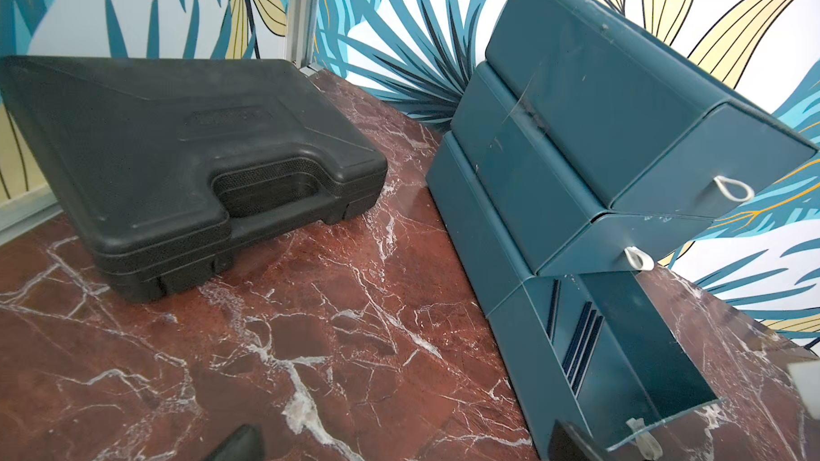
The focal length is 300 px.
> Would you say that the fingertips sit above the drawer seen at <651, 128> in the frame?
No.
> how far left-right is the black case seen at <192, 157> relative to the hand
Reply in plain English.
Looks like 153 mm to the left.
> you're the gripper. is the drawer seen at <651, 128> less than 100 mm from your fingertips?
no
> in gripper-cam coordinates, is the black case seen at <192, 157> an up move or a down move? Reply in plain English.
Up, in its own frame.
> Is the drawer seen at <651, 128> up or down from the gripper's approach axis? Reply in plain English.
It's up in the gripper's frame.
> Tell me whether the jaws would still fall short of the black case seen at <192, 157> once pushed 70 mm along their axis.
yes
